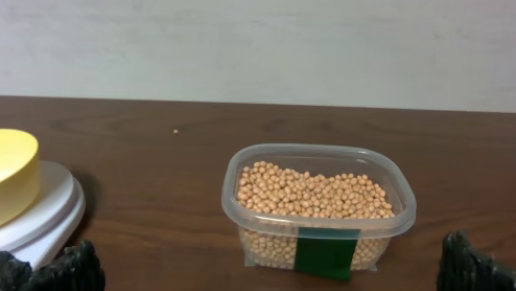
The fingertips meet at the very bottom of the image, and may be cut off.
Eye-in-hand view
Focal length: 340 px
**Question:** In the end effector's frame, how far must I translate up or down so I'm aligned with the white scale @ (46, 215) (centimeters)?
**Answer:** down by 10

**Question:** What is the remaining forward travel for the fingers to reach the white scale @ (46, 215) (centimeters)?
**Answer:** 18

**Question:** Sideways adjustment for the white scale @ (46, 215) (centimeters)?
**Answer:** left by 20

